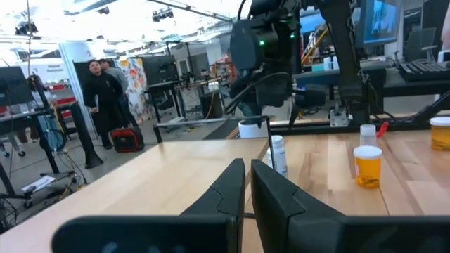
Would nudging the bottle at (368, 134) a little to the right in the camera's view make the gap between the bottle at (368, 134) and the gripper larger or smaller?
larger
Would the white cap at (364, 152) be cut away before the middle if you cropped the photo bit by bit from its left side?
no
